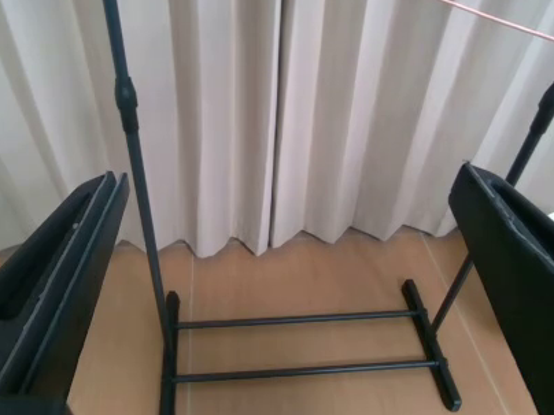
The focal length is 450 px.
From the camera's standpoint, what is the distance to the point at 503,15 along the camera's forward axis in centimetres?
110.4

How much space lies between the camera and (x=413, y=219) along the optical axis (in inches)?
63.34

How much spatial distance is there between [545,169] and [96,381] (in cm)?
148.7

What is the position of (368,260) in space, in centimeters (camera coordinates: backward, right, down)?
(-154.8, 30.6, 18.0)

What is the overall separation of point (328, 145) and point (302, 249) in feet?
1.396

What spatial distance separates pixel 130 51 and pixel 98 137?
30.6cm

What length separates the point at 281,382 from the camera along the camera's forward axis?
1.217 meters

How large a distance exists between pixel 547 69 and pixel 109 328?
141.0 centimetres

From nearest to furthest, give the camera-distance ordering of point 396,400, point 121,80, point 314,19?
1. point 121,80
2. point 314,19
3. point 396,400

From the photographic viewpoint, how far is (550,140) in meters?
1.379

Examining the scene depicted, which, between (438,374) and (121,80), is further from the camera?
(438,374)

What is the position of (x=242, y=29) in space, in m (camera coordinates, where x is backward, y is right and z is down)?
(-1.038, -0.083, -0.416)

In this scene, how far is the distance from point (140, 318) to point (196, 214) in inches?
13.93

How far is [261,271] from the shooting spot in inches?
58.40

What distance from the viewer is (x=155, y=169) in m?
1.262

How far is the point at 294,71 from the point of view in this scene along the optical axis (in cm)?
108.7

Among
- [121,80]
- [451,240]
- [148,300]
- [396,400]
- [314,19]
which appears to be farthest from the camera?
[451,240]

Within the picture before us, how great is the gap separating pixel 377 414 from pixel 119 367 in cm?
69.8

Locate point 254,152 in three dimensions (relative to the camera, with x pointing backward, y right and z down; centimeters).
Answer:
(-124.0, -6.4, -15.3)

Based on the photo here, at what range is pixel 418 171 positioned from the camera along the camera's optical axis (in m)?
1.423

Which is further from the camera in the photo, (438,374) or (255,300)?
(255,300)

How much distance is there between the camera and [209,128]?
1169 millimetres

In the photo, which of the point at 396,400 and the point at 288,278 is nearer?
the point at 396,400
